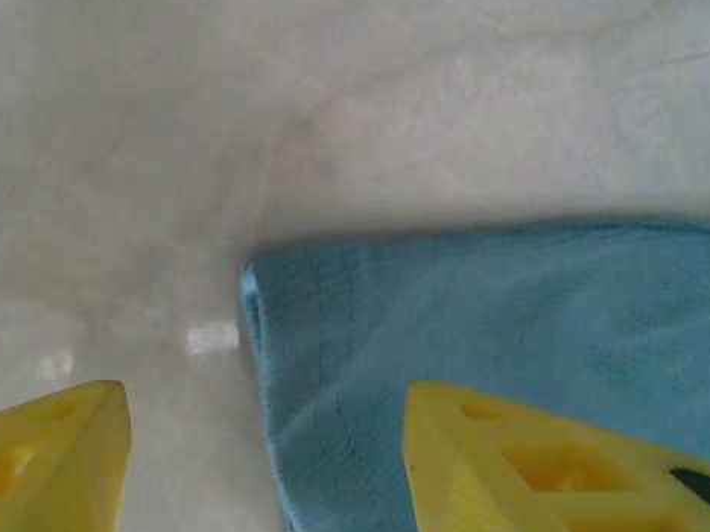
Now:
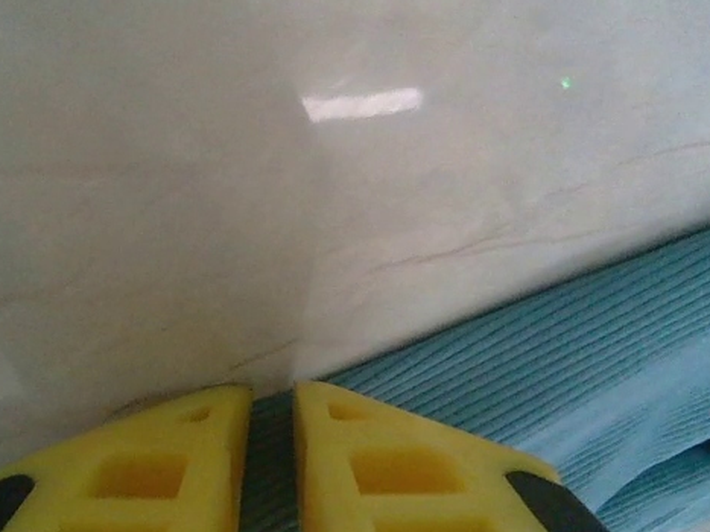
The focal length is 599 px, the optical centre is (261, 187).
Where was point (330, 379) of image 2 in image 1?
on the gripper
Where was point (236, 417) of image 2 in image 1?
on the gripper
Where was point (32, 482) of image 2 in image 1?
on the gripper
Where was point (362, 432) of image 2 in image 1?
on the gripper
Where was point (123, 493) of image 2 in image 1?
on the gripper
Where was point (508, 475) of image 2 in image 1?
on the gripper
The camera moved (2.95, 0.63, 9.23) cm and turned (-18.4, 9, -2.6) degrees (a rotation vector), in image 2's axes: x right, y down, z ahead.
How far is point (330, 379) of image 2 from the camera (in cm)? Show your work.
Same point in image 1: it moves with the camera, so can't triangulate
Depth by eye: about 9.4 cm
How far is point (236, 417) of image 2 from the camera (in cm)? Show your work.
Same point in image 1: it moves with the camera, so can't triangulate
Depth by eye: about 8.0 cm
